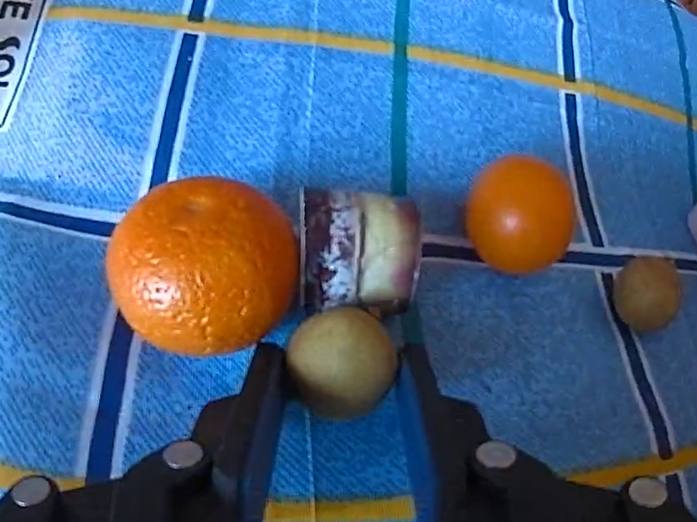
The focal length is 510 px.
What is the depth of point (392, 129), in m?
0.179
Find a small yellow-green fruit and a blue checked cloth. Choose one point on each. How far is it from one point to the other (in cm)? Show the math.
Small yellow-green fruit: at (342, 370), depth ≈ 10.6 cm
Blue checked cloth: at (270, 63), depth ≈ 17.6 cm
Offset in the image plane ≈ 9.4 cm
Depth offset = 17.6 - 10.6 = 7.0 cm
Distance = √(offset in the image plane² + depth offset²) = √(9.4² + 7.0²) = 11.7 cm
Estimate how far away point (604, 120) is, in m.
0.201
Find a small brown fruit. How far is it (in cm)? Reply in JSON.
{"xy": [647, 292], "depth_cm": 14.2}
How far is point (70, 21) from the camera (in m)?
0.162
